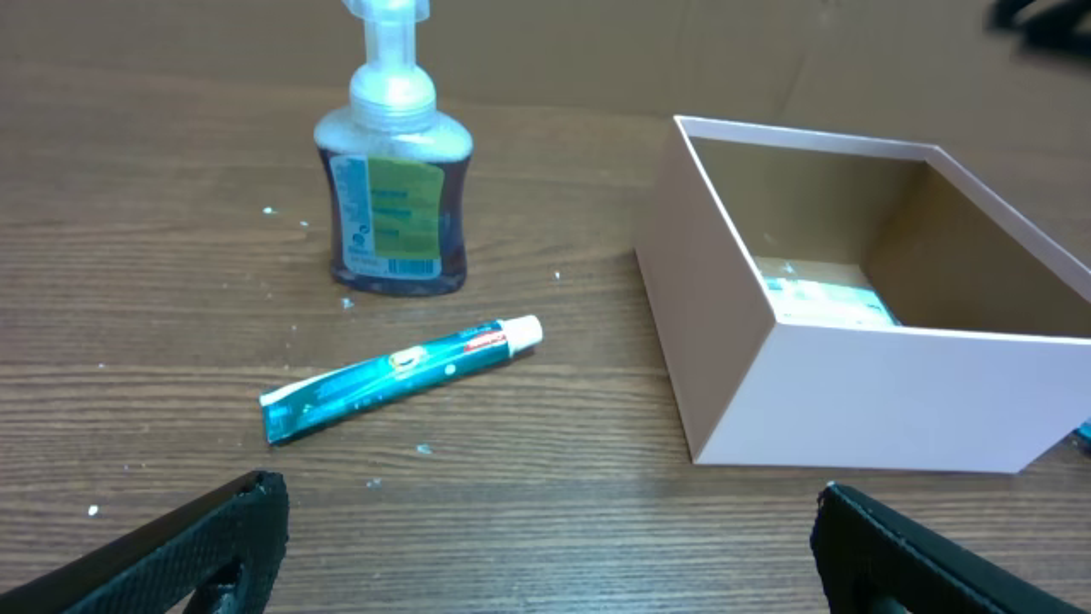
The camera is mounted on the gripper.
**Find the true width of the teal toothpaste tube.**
2.3 centimeters

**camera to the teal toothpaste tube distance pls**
26.3 centimeters

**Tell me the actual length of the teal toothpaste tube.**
14.6 centimeters

